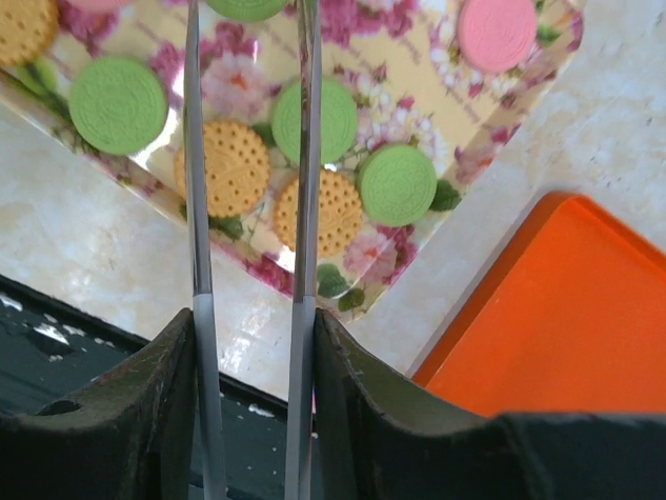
True or false: from the camera, it is false that the pink cookie at pixel (499, 21) is right of the green cookie at pixel (118, 92)? false
Suppose a sheet of paper hides the photo's right half. Would most of the orange cookie at pixel (3, 31) be hidden? no
A puck slides from the green cookie at pixel (118, 92) horizontally toward the right border of the image. Will it go over the image's central vertical line? yes
